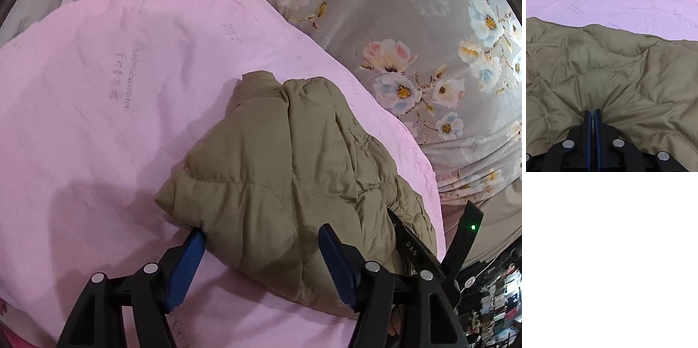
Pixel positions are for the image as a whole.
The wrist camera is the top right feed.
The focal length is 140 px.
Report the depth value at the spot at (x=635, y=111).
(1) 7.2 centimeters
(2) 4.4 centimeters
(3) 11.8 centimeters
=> (3) 11.8 centimeters
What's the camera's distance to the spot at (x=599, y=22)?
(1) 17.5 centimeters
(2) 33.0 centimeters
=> (2) 33.0 centimeters
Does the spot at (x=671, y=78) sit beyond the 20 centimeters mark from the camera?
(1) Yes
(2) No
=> (2) No
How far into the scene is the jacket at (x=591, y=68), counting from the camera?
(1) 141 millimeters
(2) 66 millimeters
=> (1) 141 millimeters
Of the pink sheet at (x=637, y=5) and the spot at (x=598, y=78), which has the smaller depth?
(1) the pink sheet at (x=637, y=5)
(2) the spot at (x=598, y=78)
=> (2) the spot at (x=598, y=78)
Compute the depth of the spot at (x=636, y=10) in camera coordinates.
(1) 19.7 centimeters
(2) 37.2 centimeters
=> (2) 37.2 centimeters
